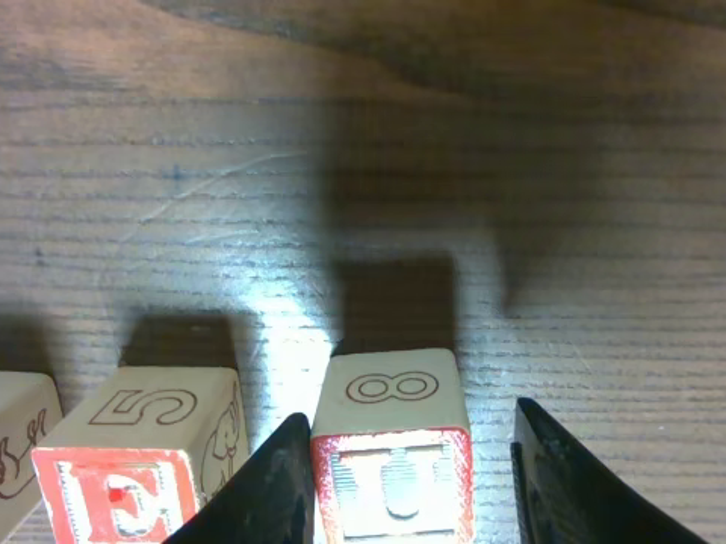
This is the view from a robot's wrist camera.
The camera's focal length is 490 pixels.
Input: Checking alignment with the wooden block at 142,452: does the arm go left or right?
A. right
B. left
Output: B.
